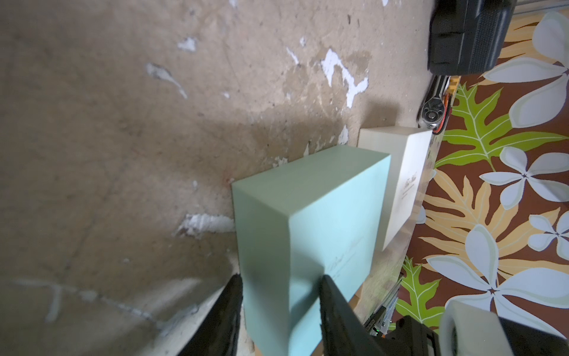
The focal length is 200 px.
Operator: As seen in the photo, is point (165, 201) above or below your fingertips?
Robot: above
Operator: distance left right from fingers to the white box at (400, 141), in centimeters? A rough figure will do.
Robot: 9 centimeters right
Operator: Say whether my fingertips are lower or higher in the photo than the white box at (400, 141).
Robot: lower
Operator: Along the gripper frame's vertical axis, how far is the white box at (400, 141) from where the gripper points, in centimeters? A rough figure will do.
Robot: 4 centimeters up
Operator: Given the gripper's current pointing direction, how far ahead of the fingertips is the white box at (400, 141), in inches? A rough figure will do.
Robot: about 3 inches
